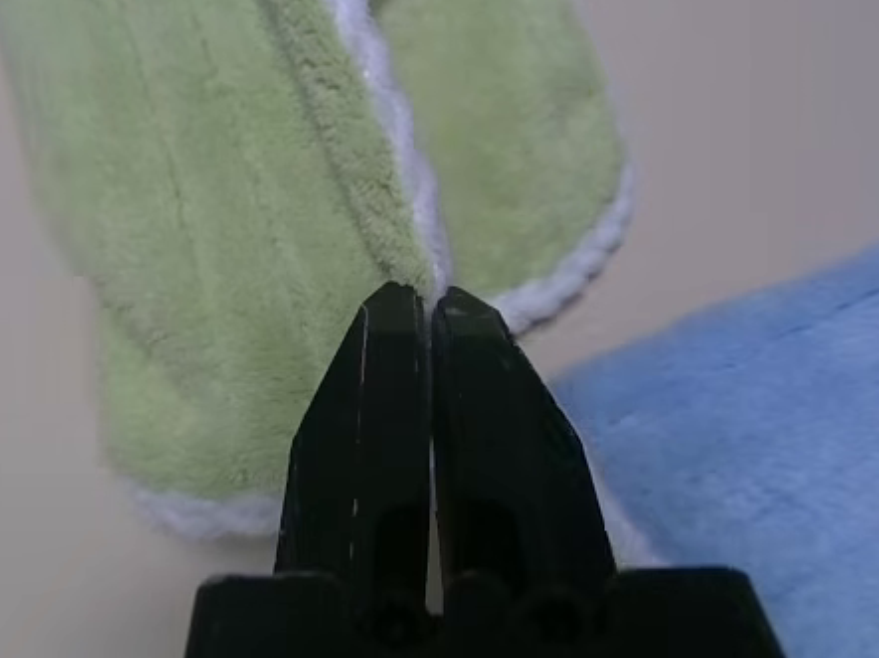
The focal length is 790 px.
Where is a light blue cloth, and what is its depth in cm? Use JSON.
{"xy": [790, 438], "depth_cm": 15.9}
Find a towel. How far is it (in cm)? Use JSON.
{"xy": [303, 66], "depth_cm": 15.5}
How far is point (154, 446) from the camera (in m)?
0.150
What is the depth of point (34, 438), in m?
0.159
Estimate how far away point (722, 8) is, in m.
0.232
